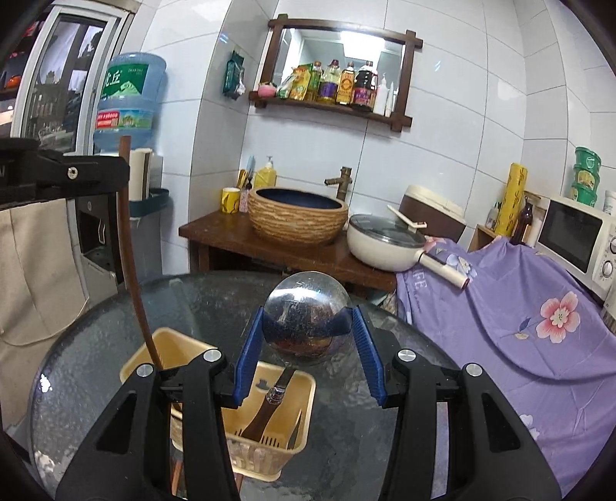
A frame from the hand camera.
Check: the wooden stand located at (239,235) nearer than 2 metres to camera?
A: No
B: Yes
B
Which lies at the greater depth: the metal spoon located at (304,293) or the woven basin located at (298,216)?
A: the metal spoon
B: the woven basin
B
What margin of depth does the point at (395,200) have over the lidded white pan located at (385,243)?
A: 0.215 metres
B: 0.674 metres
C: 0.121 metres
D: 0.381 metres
D
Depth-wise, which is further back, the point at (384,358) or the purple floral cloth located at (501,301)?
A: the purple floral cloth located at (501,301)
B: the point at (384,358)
A
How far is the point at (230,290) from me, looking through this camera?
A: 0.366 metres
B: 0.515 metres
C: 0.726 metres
B
